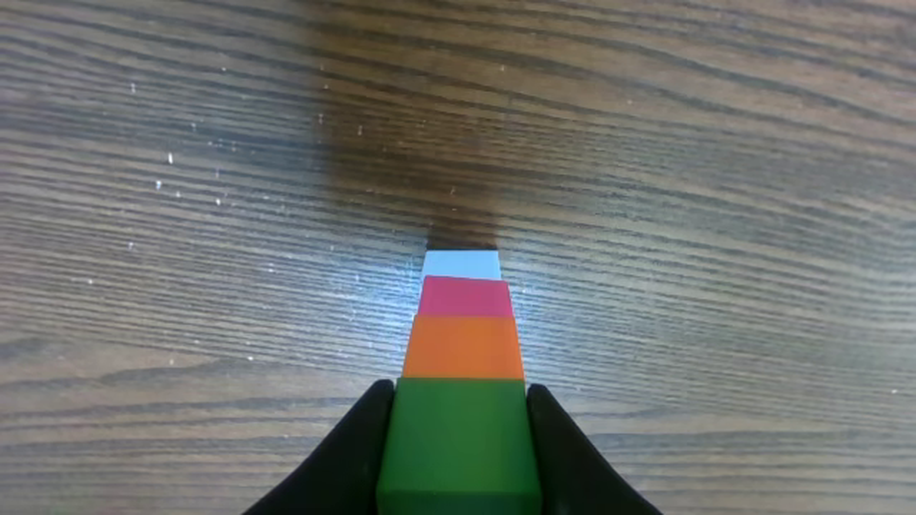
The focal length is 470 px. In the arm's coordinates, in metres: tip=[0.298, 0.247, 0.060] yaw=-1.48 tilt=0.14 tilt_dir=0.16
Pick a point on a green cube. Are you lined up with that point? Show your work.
Green cube: pixel (458, 447)
Going straight down, the gripper lands at: (462, 272)
Gap right in the image ~ 0.001 m
Gap up in the image ~ 0.006 m, after correcting for the viewing angle (in raw pixels, the point is below the landing spot)
Image right, in the arm's axes = (cos(yaw), sin(yaw)) = (cos(-1.48), sin(-1.48)) = (0.091, -0.996)
Image up, in the arm's axes = (-sin(yaw), cos(yaw)) = (0.996, 0.091)
Move = gap right * image right + gap up * image up = 0.001 * (0.091, -0.996) + 0.006 * (0.996, 0.091) = (0.006, 0.000) m
Target = tip + move = (0.298, 0.247) + (0.006, 0.000) = (0.304, 0.247) m
Distance to move = sqrt(0.006**2 + 0.000**2) = 0.006 m
Lined up (within 0.02 m)? 0.006 < 0.02, so yes
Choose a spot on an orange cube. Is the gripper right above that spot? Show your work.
Orange cube: pixel (463, 346)
Going straight down, the gripper lands at: (462, 272)
Gap right in the image ~ 0.001 m
Gap up in the image ~ 0.009 m, after correcting for the viewing angle (in raw pixels, the point is below the landing spot)
Image right, in the arm's axes = (cos(yaw), sin(yaw)) = (cos(-1.48), sin(-1.48)) = (0.091, -0.996)
Image up, in the arm's axes = (-sin(yaw), cos(yaw)) = (0.996, 0.091)
Move = gap right * image right + gap up * image up = 0.001 * (0.091, -0.996) + 0.009 * (0.996, 0.091) = (0.009, 0.000) m
Target = tip + move = (0.298, 0.247) + (0.009, 0.000) = (0.307, 0.247) m
Distance to move = sqrt(0.009**2 + 0.000**2) = 0.009 m
Lined up (within 0.02 m)? 0.009 < 0.02, so yes
